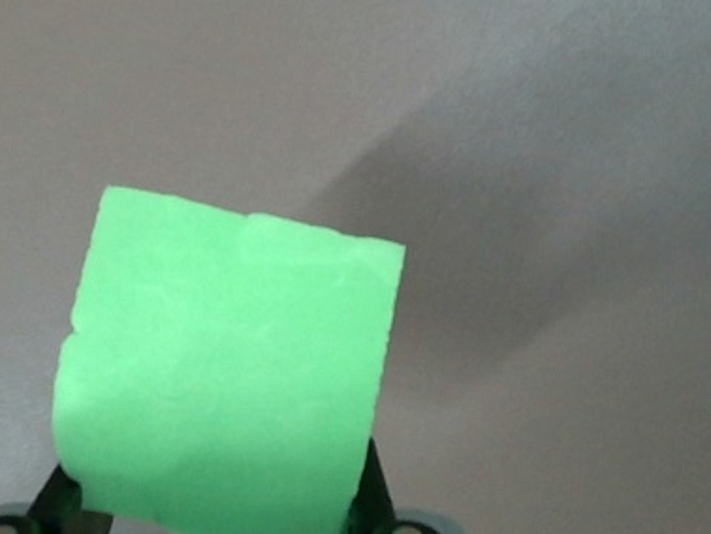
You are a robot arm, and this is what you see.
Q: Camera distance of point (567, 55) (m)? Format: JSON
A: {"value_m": 0.262}
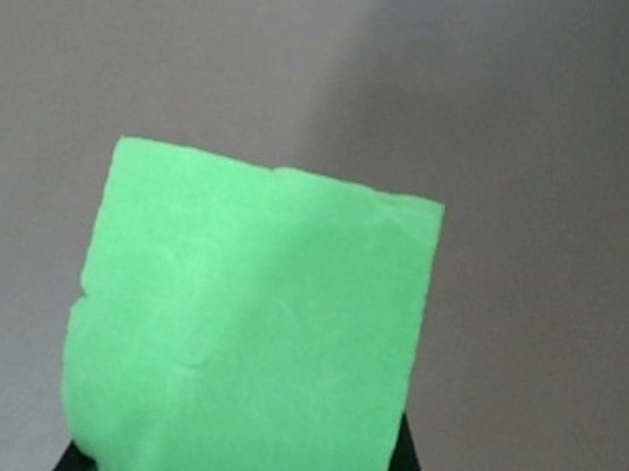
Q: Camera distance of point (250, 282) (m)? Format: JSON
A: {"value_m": 0.132}
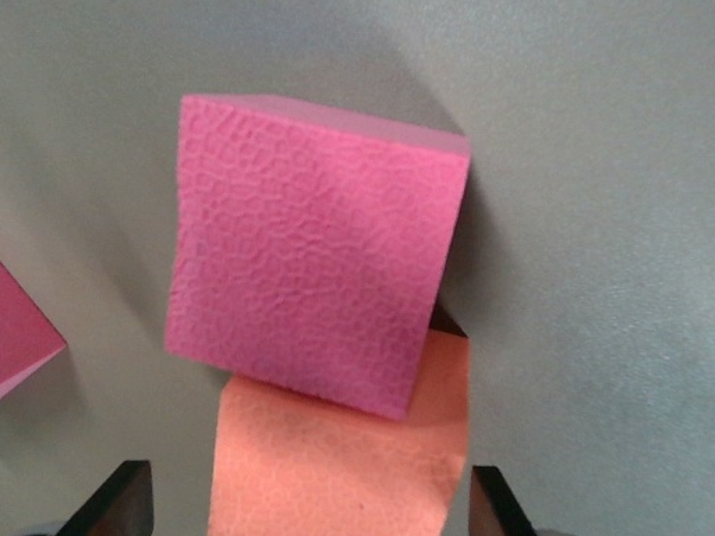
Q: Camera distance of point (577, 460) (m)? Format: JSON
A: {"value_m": 0.182}
